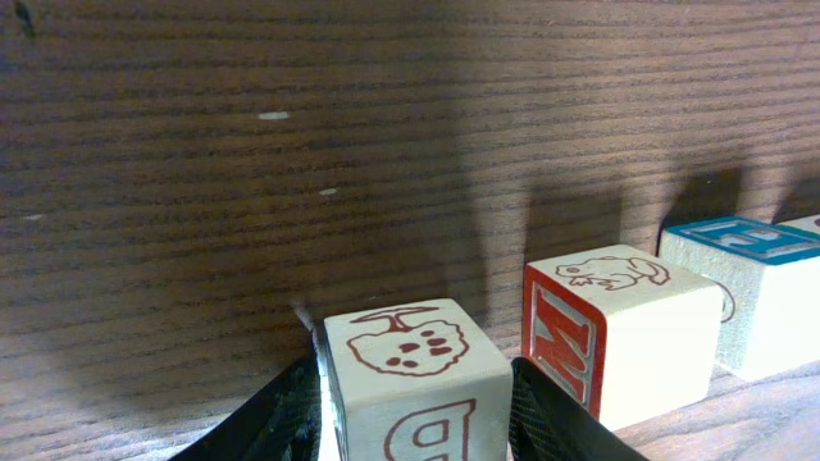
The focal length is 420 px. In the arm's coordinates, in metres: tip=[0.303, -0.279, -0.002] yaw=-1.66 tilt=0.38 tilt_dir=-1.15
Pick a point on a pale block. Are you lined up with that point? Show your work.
Pale block: pixel (759, 256)
Going straight down, the gripper lands at: (408, 378)
Offset right in the image ≈ 0.080 m
Offset up in the image ≈ 0.027 m
Image right, in the arm's axes = (cos(yaw), sin(yaw)) = (cos(-1.66), sin(-1.66)) = (-0.089, -0.996)
Image up, in the arm's axes = (-sin(yaw), cos(yaw)) = (0.996, -0.089)
Move = offset right × image right + offset up × image up = 0.080 × (-0.089, -0.996) + 0.027 × (0.996, -0.089) = (0.020, -0.082) m
Goal = tip + move = (0.303, -0.279) + (0.020, -0.082) = (0.323, -0.361) m
Length of the move = √(0.020² + (-0.082)²) = 0.084 m
Lined up (within 0.02 m)? 0.084 ≥ 0.02, so no
